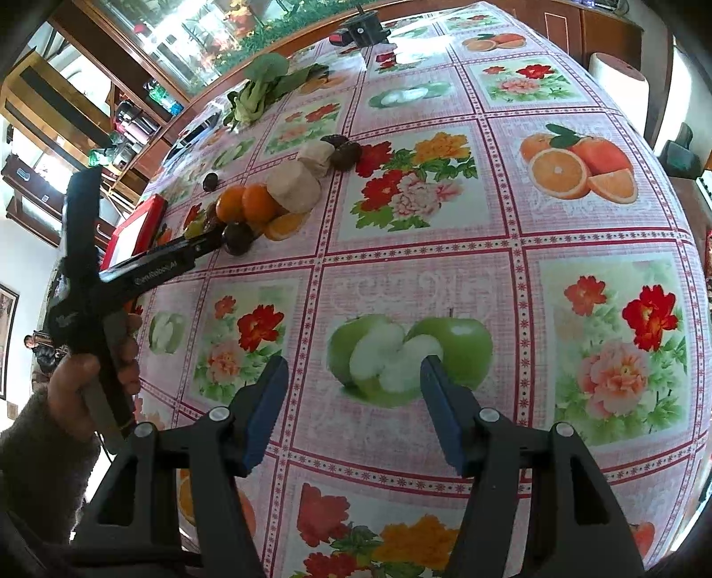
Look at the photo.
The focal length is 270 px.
* **deeper object, the spot at column 289, row 369 vs the spot at column 148, row 418:** The spot at column 148, row 418
* **farther item, the spot at column 260, row 250 vs the spot at column 248, row 152:** The spot at column 248, row 152
* **the spot at column 300, row 201 range from camera:** 19.3cm
